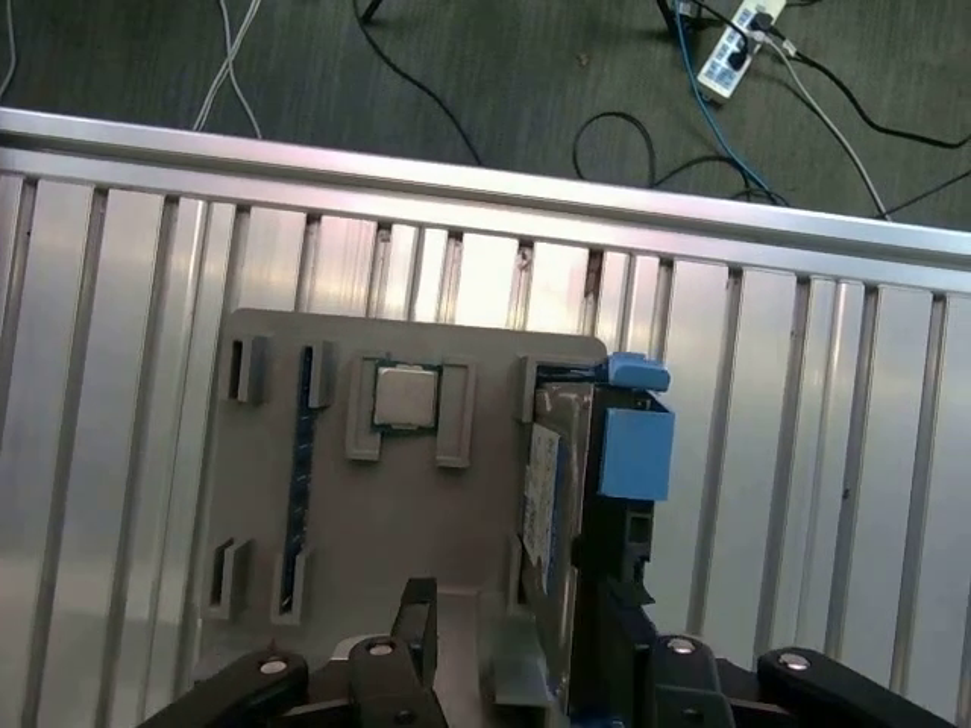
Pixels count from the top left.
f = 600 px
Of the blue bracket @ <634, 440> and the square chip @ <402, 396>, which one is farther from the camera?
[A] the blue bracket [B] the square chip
B
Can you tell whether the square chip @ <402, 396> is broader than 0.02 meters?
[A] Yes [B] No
A
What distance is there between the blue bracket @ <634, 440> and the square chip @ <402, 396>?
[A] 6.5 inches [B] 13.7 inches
A
